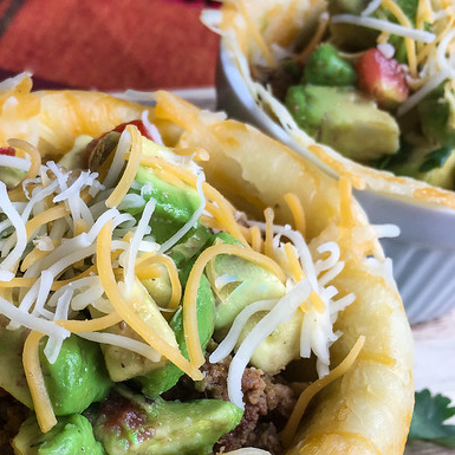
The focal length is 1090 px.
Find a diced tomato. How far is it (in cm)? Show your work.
Pixel: (382, 78)
Endpoints: (364, 53), (400, 102)
Span in pixels = sqrt((400 - 364)**2 + (102 - 53)**2) = 61 px
Real span ~ 1.4 cm
Distance = focal length * real span / span in pixels = 1090 * 1.4 / 61 = 25.0 cm
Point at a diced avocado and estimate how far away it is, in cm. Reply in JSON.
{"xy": [7, 349], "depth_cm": 17.4}
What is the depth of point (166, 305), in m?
0.18
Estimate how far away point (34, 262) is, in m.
0.18
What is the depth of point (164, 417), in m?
0.18
